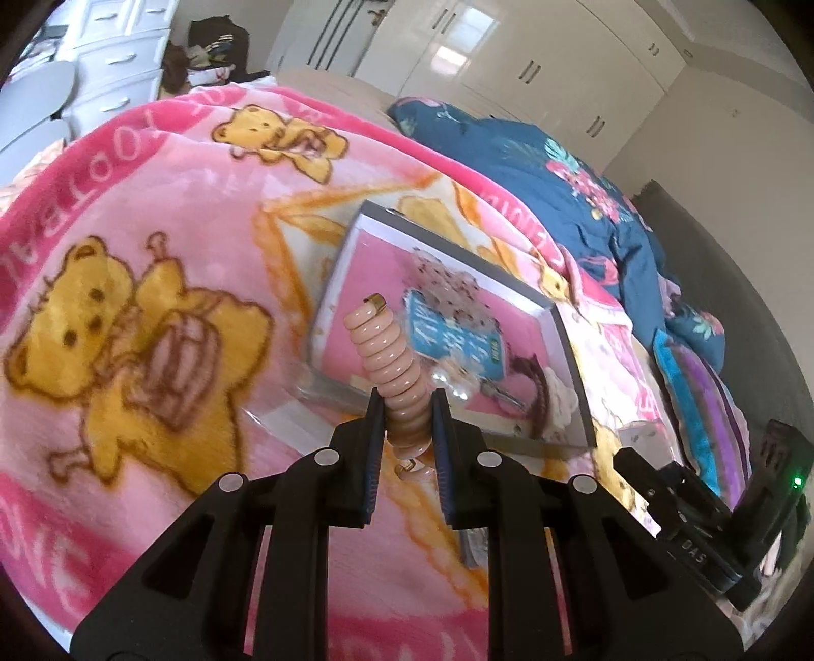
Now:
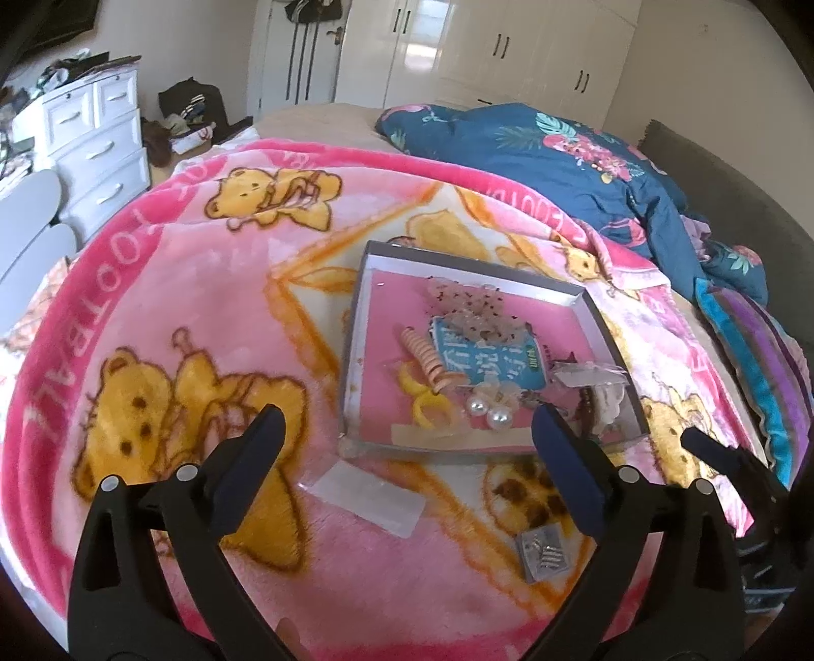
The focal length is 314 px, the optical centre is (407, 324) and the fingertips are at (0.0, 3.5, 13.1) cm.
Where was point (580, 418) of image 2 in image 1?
[533, 416]
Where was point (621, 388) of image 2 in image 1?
[574, 400]
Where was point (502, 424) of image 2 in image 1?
[461, 401]
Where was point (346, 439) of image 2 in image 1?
[305, 377]
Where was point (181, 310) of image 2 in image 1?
[164, 216]
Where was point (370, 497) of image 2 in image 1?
[317, 442]
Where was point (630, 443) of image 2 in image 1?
[572, 453]
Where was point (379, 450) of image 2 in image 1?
[336, 396]
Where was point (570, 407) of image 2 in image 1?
[525, 403]
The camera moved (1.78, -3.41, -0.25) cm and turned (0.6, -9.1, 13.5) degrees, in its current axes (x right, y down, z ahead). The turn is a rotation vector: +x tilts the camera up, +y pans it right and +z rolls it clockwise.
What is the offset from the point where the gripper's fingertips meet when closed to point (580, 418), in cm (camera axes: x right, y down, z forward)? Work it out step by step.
In image 1: (533, 416)
Lens distortion: too large to triangulate
Estimated depth ≈ 26.2 cm
Right of the camera ≈ 16.9 cm
Down from the camera ≈ 9.1 cm
Offset = (right, down, depth) - fingertips = (16.9, 9.1, 26.2) - (0.0, 3.5, 13.1) = (16.9, 5.6, 13.1) cm
If I closed now, would that point be between the fingertips? no
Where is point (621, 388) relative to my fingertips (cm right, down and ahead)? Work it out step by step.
In image 1: (574, 400)
Lens distortion: too large to triangulate
Estimated depth ≈ 27.1 cm
Right of the camera ≈ 22.7 cm
Down from the camera ≈ 6.8 cm
Offset = (right, down, depth) - fingertips = (22.7, 6.8, 27.1) - (0.0, 3.5, 13.1) = (22.7, 3.3, 14.0) cm
If I closed now, would that point be between the fingertips? no
